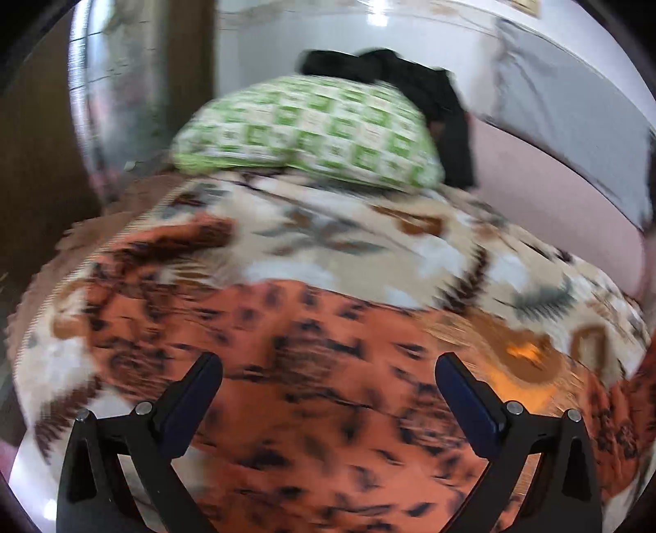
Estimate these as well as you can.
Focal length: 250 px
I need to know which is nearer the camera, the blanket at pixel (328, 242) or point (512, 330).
point (512, 330)

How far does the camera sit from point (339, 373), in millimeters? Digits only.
156

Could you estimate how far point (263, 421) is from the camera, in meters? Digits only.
0.133

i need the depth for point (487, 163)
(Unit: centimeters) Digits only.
38.7

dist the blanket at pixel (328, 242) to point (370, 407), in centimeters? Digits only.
20.0

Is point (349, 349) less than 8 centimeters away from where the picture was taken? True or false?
false

